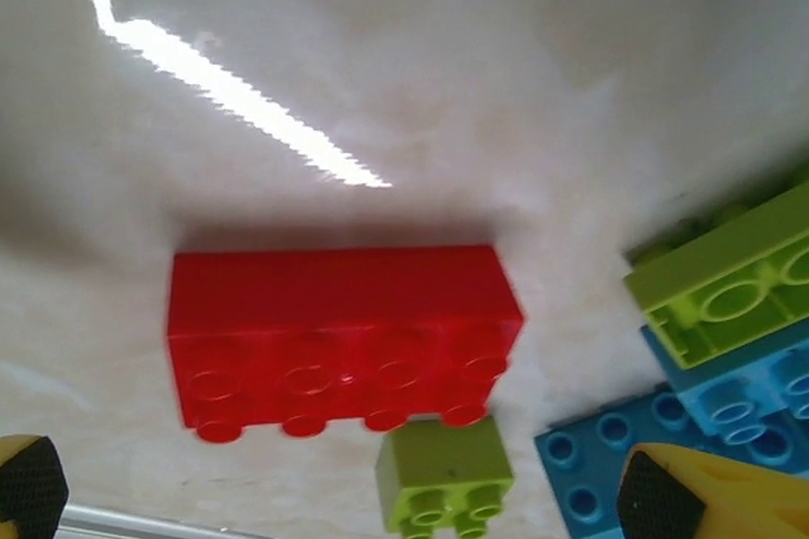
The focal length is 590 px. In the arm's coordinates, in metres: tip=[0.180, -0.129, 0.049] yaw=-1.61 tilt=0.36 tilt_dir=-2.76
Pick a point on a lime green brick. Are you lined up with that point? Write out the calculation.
Lime green brick: pixel (712, 293)
Going straight down, the gripper lands at: (324, 374)
Gap right in the picture: about 0.080 m
Gap up in the picture: about 0.002 m
Picture right, in the arm's axes = (cos(yaw), sin(yaw)) = (cos(-1.61), sin(-1.61)) = (-0.039, -0.999)
Picture up, in the arm's axes = (-sin(yaw), cos(yaw)) = (0.999, -0.039)
Move = gap right * picture right + gap up * picture up = 0.080 * (-0.039, -0.999) + 0.002 * (0.999, -0.039) = (-0.001, -0.080) m
New position = tip + move = (0.180, -0.129) + (-0.001, -0.080) = (0.179, -0.209) m
Length of the move = sqrt((-0.001)^2 + (-0.080)^2) = 0.080 m
Lined up (within 0.02 m)? 0.080 >= 0.02, so no
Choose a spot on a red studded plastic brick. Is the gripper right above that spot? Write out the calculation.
Red studded plastic brick: pixel (299, 341)
Going straight down, the gripper lands at: (324, 374)
Gap right in the picture: about -0.004 m
Gap up in the picture: about 0.008 m
Picture right, in the arm's axes = (cos(yaw), sin(yaw)) = (cos(-1.61), sin(-1.61)) = (-0.039, -0.999)
Picture up, in the arm's axes = (-sin(yaw), cos(yaw)) = (0.999, -0.039)
Move = gap right * picture right + gap up * picture up = -0.004 * (-0.039, -0.999) + 0.008 * (0.999, -0.039) = (0.008, 0.004) m
New position = tip + move = (0.180, -0.129) + (0.008, 0.004) = (0.188, -0.125) m
Length of the move = sqrt(0.008^2 + 0.004^2) = 0.009 m
Lined up (within 0.02 m)? 0.009 < 0.02, so yes
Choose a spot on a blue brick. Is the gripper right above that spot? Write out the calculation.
Blue brick: pixel (586, 451)
Going straight down, the gripper lands at: (324, 374)
Gap right in the picture: about 0.078 m
Gap up in the picture: about -0.072 m
Picture right, in the arm's axes = (cos(yaw), sin(yaw)) = (cos(-1.61), sin(-1.61)) = (-0.039, -0.999)
Picture up, in the arm's axes = (-sin(yaw), cos(yaw)) = (0.999, -0.039)
Move = gap right * picture right + gap up * picture up = 0.078 * (-0.039, -0.999) + (-0.072) * (0.999, -0.039) = (-0.075, -0.075) m
New position = tip + move = (0.180, -0.129) + (-0.075, -0.075) = (0.105, -0.204) m
Length of the move = sqrt((-0.075)^2 + (-0.075)^2) = 0.106 m
Lined up (within 0.02 m)? 0.106 >= 0.02, so no
